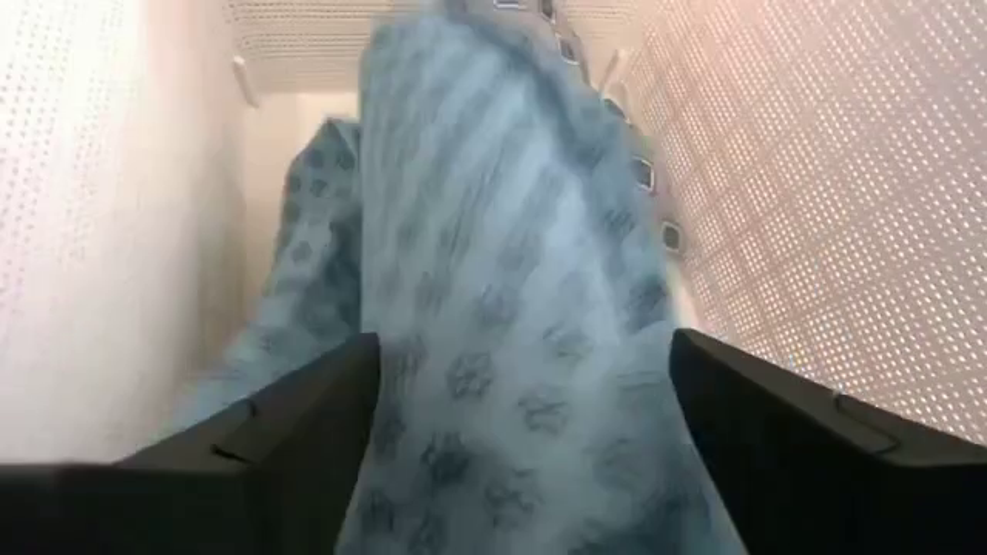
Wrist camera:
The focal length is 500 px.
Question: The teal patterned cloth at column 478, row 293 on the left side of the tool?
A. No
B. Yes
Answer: B

